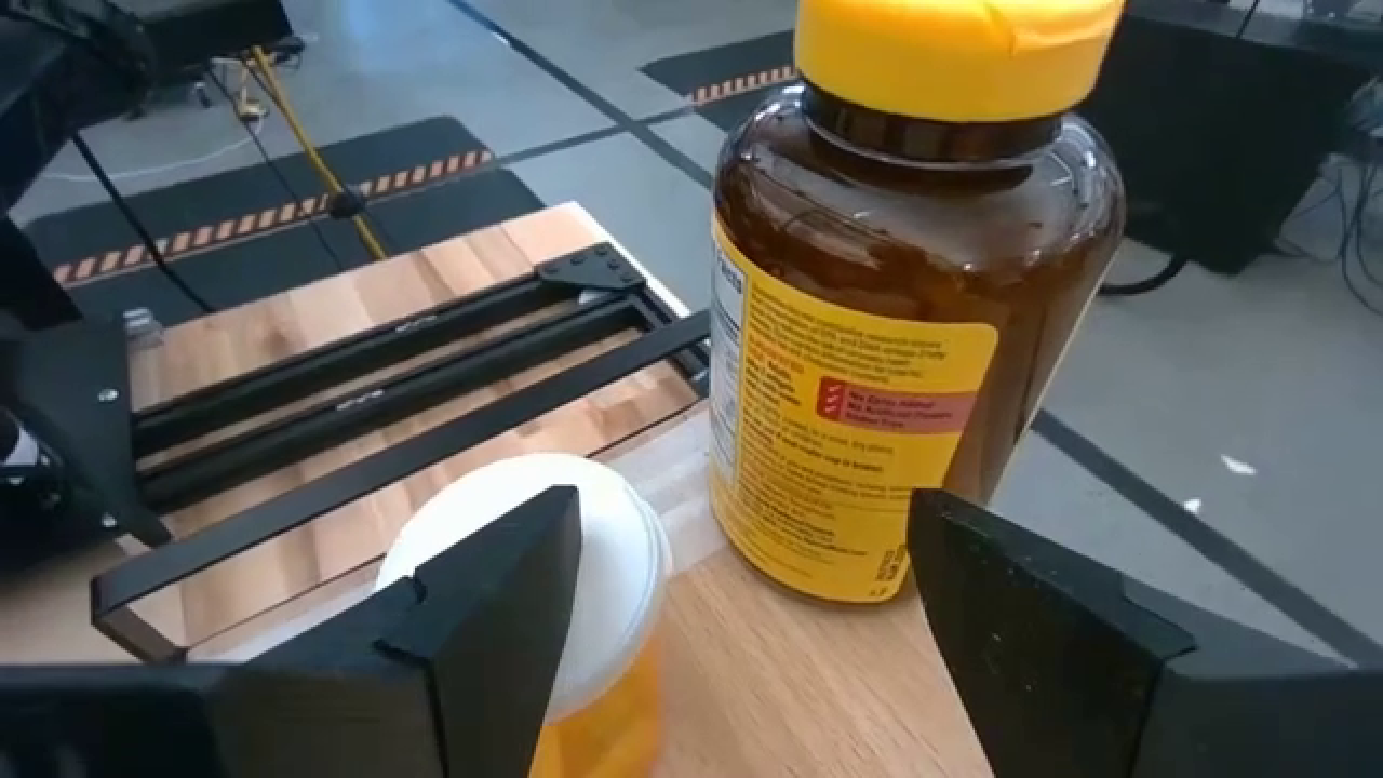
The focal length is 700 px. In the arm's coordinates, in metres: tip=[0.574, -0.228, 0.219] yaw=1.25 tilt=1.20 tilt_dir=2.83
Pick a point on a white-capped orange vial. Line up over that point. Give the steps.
White-capped orange vial: pixel (614, 595)
Going straight down, the gripper lands at: (746, 715)
Offset right in the picture: about -0.021 m
Offset up in the picture: about -0.012 m (measured in the arm's xy plane; from this camera angle, the point appears above the landing spot)
Picture right, in the arm's axes = (cos(yaw), sin(yaw)) = (cos(1.25), sin(1.25)) = (0.315, 0.949)
Picture up, in the arm's axes = (-sin(yaw), cos(yaw)) = (-0.949, 0.315)
Move = offset right * picture right + offset up * picture up = -0.021 * (0.315, 0.949) + (-0.012) * (-0.949, 0.315) = (0.005, -0.024) m
New position = tip + move = (0.574, -0.228) + (0.005, -0.024) = (0.579, -0.252) m
Length of the move = sqrt(0.005^2 + (-0.024)^2) = 0.025 m
Lined up already (within 0.02 m)? 0.025 >= 0.02, so no
